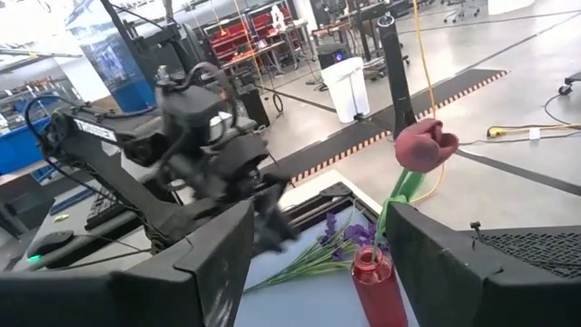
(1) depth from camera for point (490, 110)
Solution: The depth is 2.34 meters.
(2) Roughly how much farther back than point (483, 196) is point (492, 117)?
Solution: About 0.65 meters.
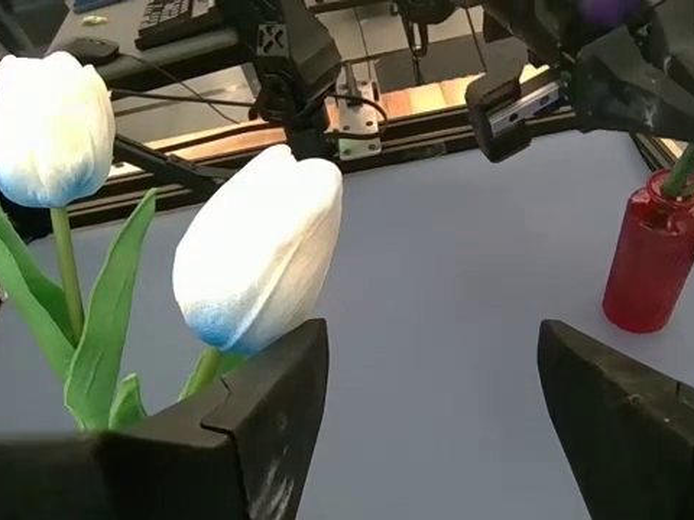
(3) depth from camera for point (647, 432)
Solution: The depth is 0.06 meters.
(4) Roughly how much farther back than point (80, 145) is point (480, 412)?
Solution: About 0.19 meters.
